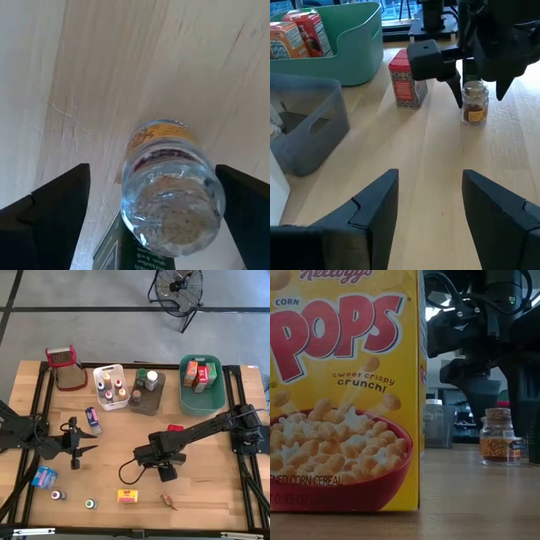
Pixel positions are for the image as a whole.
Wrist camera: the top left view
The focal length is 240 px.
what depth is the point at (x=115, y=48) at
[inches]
4.7 in

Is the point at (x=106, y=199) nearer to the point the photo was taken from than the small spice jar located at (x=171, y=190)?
no

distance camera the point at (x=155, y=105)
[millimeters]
128 mm

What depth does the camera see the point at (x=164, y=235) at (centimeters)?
8.3 cm

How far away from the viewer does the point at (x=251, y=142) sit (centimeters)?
13.5 cm

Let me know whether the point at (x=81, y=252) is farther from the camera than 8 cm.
yes

